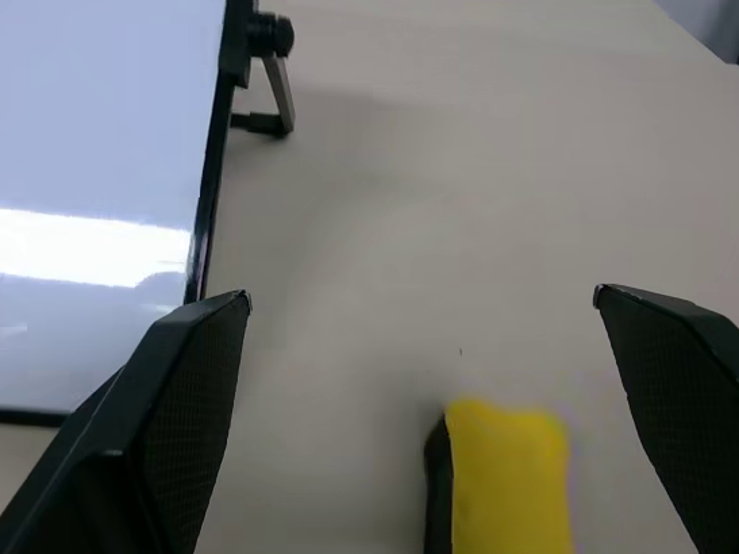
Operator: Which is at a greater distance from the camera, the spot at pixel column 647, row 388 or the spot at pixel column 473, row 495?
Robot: The spot at pixel column 473, row 495
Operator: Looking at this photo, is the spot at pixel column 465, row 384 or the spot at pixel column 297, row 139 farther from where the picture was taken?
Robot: The spot at pixel column 297, row 139
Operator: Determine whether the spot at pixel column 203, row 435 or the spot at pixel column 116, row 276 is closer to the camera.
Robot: The spot at pixel column 203, row 435
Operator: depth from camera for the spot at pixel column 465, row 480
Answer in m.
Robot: ~0.154 m
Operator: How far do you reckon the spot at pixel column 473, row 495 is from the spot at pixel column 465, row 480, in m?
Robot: ~0.004 m
